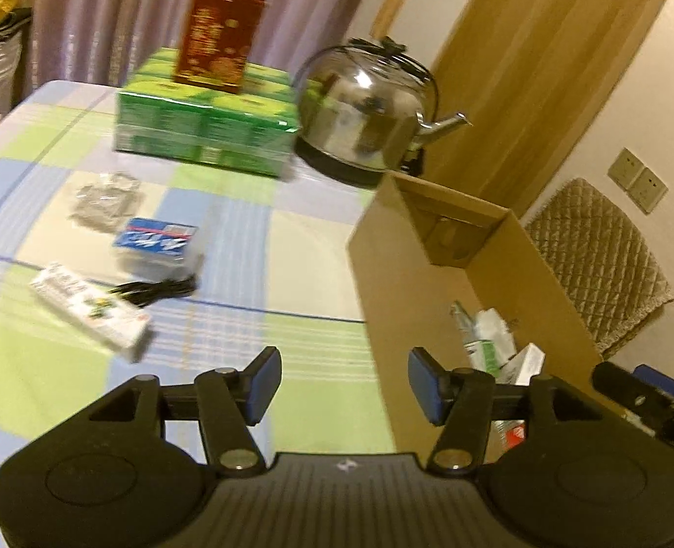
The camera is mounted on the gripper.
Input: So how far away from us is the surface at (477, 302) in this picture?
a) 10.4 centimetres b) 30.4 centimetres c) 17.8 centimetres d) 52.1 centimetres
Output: d
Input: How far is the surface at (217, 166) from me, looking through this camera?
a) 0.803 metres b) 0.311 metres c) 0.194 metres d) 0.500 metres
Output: d
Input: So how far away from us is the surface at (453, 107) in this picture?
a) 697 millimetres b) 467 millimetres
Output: a
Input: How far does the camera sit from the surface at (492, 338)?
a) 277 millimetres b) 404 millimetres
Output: b
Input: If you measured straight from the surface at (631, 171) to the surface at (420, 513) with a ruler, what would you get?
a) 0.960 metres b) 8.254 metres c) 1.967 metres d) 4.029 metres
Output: a
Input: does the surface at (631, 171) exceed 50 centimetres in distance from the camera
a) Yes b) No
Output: a
